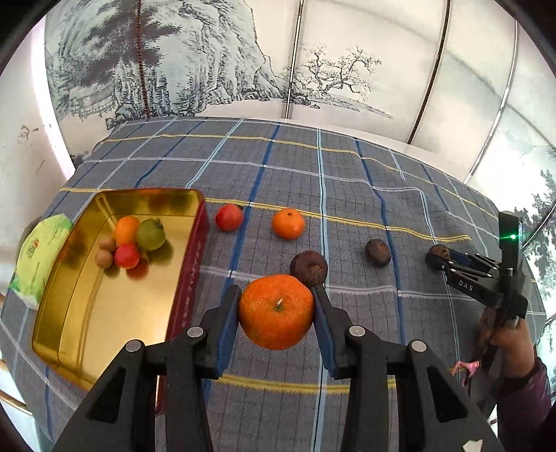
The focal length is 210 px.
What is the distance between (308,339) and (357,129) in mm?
729

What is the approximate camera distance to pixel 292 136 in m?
0.463

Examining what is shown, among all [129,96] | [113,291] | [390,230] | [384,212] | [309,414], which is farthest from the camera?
[129,96]

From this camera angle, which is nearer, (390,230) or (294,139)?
(390,230)

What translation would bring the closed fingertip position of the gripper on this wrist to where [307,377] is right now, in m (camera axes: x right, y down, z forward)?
(0.029, 0.095, 0.035)

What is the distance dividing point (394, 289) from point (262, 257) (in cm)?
16.6

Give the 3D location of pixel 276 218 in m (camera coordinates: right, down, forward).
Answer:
(0.000, -0.022, 0.253)

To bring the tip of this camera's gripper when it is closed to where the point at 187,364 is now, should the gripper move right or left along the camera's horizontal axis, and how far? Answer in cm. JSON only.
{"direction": "left", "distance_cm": 2.8}

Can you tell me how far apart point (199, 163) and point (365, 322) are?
0.360 meters

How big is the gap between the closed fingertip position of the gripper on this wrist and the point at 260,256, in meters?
0.118

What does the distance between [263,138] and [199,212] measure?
0.298 m

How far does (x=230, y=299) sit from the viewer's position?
9.8cm

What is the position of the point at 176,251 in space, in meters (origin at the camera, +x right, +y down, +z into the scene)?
(-0.121, 0.018, 0.238)

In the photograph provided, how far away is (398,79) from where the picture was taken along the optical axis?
49.3 cm

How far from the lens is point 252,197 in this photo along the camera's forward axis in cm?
30.8

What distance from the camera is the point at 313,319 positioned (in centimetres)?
9.9

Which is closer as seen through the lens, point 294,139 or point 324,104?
point 294,139

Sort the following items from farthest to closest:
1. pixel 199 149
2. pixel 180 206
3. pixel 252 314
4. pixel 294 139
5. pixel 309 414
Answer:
pixel 294 139, pixel 199 149, pixel 180 206, pixel 309 414, pixel 252 314

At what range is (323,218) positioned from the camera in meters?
0.295

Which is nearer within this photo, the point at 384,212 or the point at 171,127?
the point at 384,212

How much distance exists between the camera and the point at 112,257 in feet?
0.669

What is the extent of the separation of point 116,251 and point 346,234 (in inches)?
11.54

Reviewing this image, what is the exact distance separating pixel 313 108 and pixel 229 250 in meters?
0.618

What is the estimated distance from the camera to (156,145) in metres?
0.405

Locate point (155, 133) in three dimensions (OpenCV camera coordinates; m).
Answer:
(-0.317, -0.270, 0.450)

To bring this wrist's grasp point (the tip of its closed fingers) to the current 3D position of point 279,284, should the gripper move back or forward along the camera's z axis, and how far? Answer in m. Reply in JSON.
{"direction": "back", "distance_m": 0.029}

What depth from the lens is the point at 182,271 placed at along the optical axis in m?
0.168
